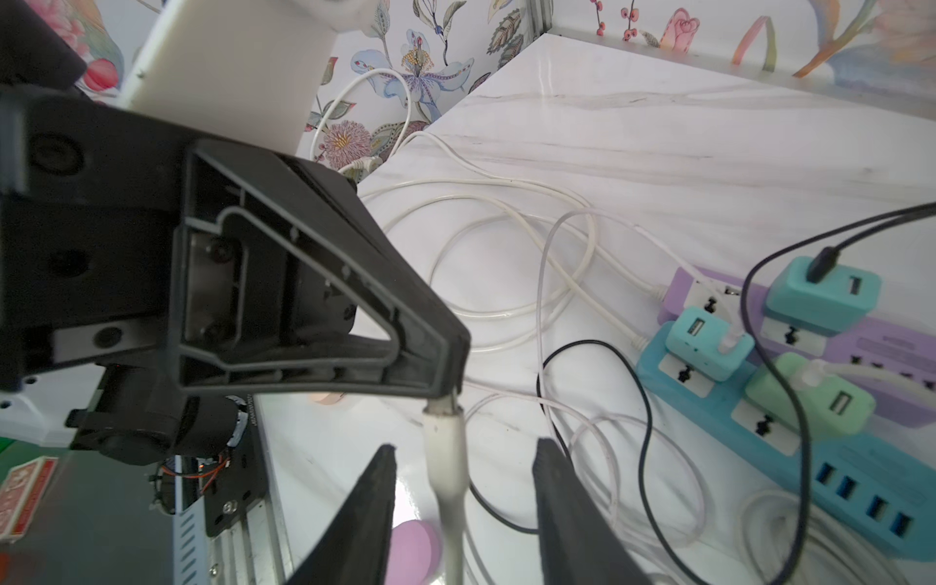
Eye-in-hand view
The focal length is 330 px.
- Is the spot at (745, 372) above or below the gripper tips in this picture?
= above
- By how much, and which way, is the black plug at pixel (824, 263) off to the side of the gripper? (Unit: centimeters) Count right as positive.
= 22.2
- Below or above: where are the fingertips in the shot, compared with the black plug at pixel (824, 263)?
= below
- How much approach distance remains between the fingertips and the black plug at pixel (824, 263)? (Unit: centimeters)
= 12.2
